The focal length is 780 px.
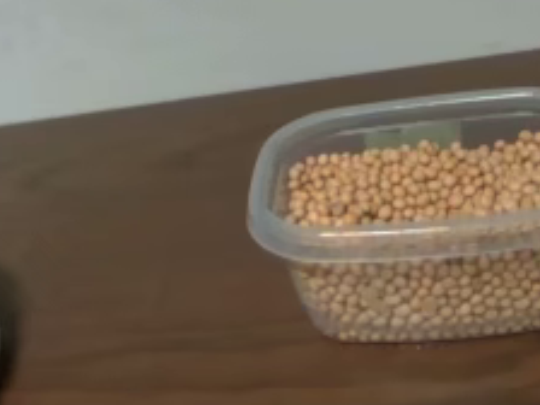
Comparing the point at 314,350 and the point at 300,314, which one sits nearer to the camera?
the point at 314,350

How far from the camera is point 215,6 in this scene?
592mm

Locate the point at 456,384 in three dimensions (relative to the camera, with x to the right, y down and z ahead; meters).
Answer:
(0.078, 0.076, 0.323)

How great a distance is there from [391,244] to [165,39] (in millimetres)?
364

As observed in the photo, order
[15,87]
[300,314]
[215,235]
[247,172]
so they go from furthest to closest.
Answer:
1. [15,87]
2. [247,172]
3. [215,235]
4. [300,314]

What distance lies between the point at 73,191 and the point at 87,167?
31 millimetres

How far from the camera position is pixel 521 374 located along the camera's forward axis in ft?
1.050

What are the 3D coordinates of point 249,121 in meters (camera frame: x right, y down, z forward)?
(-0.015, -0.059, 0.576)

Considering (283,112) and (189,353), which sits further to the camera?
(283,112)

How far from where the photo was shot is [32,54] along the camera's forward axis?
2.033 ft

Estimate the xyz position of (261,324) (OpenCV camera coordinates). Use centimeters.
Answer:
(-0.4, 5.9, 38.1)

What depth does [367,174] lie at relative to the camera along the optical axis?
1.219 feet

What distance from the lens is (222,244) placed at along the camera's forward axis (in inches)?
17.53

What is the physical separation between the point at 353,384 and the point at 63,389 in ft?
0.446

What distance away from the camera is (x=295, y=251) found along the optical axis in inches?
12.17

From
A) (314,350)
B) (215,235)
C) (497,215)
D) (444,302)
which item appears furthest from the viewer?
(215,235)

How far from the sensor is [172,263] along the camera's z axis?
43.8cm

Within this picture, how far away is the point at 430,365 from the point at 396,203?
7.2 cm

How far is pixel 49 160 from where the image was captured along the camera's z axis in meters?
0.584

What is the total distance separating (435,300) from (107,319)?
0.174 m

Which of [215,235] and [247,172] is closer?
[215,235]

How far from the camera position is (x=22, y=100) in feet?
2.104

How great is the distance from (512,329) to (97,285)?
0.223m
